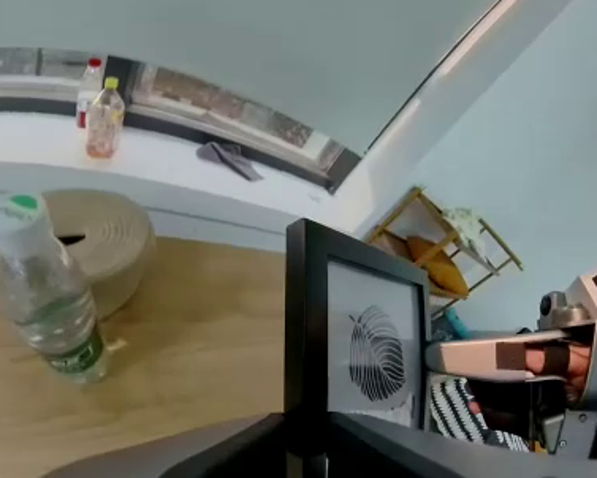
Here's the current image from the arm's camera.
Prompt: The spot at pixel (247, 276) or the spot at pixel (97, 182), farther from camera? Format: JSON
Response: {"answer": "spot at pixel (97, 182)"}

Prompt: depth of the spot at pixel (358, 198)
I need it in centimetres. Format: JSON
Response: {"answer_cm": 113.6}

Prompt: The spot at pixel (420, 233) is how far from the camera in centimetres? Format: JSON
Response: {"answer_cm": 122.2}

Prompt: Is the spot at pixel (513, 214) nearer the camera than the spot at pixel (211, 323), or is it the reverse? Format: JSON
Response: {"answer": "spot at pixel (211, 323)"}

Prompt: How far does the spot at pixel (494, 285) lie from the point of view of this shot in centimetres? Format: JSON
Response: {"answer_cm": 147.6}

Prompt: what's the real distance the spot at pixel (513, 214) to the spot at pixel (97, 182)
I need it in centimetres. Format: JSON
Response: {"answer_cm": 208.1}

